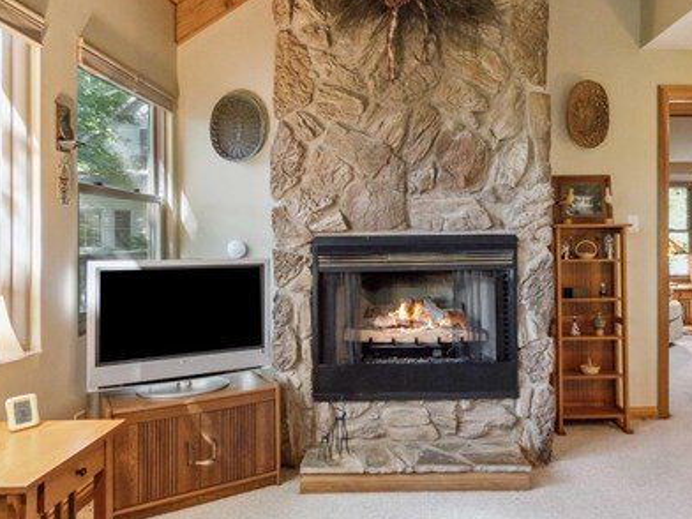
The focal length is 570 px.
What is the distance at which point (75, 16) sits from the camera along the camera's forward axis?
2.96 meters

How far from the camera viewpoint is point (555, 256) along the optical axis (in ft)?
11.6

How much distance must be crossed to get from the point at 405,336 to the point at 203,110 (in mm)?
2176

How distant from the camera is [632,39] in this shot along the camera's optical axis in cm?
373

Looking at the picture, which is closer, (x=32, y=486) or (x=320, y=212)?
(x=32, y=486)

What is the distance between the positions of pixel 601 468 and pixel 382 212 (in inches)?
72.5

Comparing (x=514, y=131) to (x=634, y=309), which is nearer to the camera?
(x=514, y=131)

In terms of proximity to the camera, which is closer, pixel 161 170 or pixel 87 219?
pixel 87 219

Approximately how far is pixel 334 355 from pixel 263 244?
3.92 feet

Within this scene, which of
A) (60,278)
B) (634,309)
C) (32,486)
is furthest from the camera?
(634,309)

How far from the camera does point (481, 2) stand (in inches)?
122

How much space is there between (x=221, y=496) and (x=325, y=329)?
0.97 m

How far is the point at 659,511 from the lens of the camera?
245cm

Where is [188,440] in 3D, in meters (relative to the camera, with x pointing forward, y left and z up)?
(2.81, 0.73, -0.86)

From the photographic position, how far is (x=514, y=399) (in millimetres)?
3089

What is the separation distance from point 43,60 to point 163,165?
4.61 ft

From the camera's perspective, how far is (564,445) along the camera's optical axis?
332 centimetres

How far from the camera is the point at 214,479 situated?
2.86 meters

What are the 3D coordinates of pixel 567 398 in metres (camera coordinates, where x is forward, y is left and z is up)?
(3.78, -1.54, -0.96)

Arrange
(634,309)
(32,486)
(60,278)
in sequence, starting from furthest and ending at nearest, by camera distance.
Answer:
1. (634,309)
2. (60,278)
3. (32,486)

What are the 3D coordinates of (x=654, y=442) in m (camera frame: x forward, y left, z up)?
(3.29, -1.89, -1.12)

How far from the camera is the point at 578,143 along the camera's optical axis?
375 cm

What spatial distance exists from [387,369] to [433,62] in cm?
173
